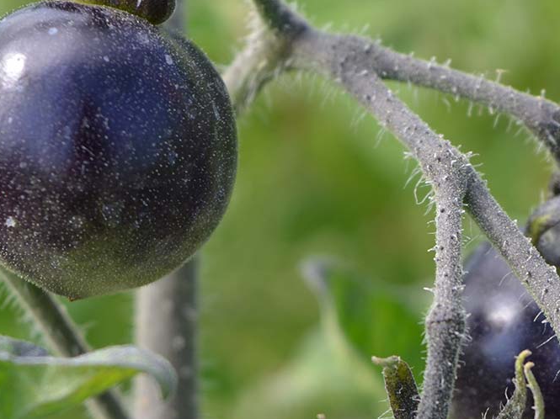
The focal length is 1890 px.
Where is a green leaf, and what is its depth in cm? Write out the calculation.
Location: (367, 310)
Edges: (302, 267), (423, 347)
Span in pixels = √((423 - 302)² + (347 - 267)²) = 145 px
Physical span ≈ 2.1 cm
Distance from the camera = focal length × physical span / span in pixels = 1890 × 2.1 / 145 = 27.4 cm
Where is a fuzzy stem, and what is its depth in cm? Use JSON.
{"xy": [448, 246], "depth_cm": 17.5}
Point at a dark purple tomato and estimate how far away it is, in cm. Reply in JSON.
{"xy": [89, 146], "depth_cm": 17.4}
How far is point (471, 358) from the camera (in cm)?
20.7
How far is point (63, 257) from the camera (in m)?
0.178
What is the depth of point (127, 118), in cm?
17.5
